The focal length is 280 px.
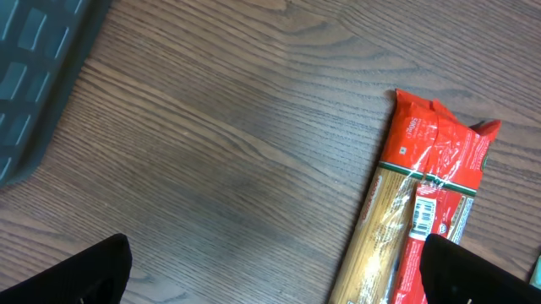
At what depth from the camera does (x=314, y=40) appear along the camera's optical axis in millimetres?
249

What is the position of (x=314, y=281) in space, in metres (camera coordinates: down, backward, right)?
(0.122, -0.259, 0.041)

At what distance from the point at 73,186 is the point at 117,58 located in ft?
0.418

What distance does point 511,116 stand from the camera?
0.250 metres

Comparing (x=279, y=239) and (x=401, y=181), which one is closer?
(x=401, y=181)

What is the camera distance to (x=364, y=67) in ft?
0.819

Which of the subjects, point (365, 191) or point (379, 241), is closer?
point (379, 241)

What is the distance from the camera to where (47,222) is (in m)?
0.260

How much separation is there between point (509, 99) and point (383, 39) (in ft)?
0.421

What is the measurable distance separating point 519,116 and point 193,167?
0.998ft

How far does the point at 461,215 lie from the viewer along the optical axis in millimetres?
218

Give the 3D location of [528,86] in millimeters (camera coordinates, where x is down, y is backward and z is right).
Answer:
(-60, -248, 234)

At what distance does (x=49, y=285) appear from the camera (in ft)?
0.205

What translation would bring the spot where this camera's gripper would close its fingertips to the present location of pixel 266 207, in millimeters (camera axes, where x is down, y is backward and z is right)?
(17, -161, -4)

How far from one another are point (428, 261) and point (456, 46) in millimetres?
241

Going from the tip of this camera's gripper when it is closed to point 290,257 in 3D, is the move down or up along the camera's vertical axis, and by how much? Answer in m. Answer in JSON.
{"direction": "down", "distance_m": 0.065}

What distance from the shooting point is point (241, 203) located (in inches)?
10.09

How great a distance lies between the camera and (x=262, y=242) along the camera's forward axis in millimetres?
258

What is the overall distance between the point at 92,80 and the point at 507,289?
1.008 ft

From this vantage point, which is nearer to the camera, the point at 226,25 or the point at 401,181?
the point at 401,181

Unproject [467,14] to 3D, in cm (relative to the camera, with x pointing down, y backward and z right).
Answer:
(-12.5, -24.6, 17.8)

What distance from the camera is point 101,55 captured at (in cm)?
25.2

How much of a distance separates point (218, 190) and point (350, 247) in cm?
13.0

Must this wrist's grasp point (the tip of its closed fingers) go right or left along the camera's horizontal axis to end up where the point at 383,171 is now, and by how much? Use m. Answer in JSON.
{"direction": "right", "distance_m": 0.095}

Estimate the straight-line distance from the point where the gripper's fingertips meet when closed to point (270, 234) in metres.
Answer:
0.168
